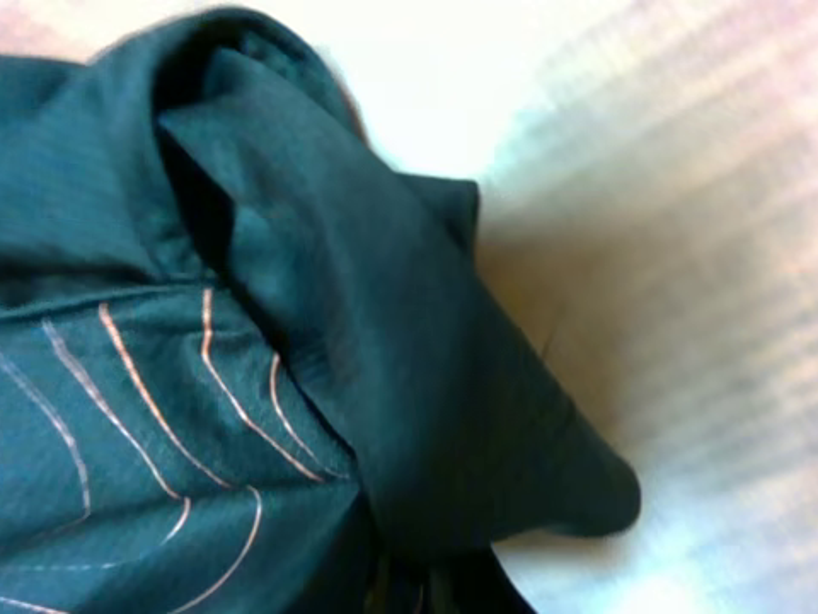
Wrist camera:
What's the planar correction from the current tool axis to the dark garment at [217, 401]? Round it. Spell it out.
four centimetres left; one centimetre up
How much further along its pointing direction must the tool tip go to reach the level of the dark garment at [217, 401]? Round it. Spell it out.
two centimetres
